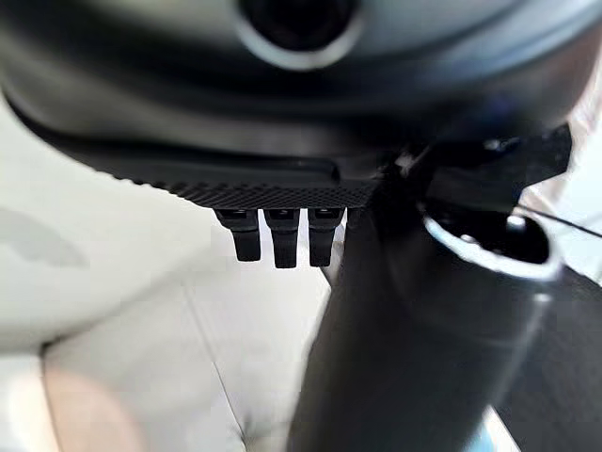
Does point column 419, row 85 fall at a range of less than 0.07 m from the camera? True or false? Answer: True.
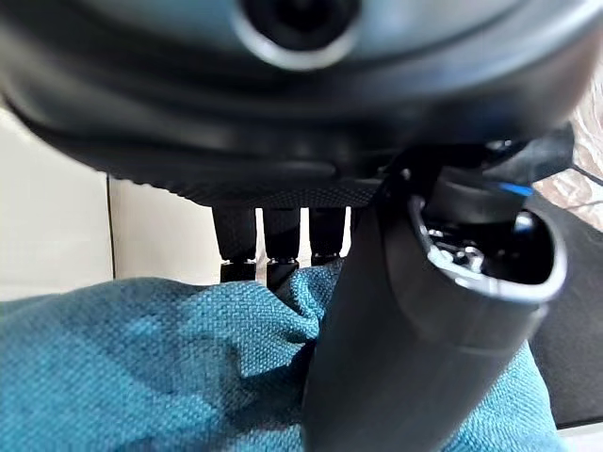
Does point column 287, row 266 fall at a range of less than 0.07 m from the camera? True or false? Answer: False.
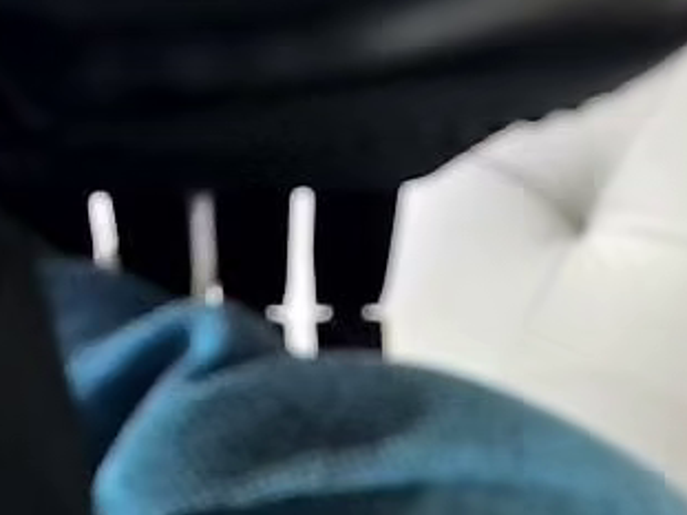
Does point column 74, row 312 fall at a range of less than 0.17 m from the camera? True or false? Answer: True.
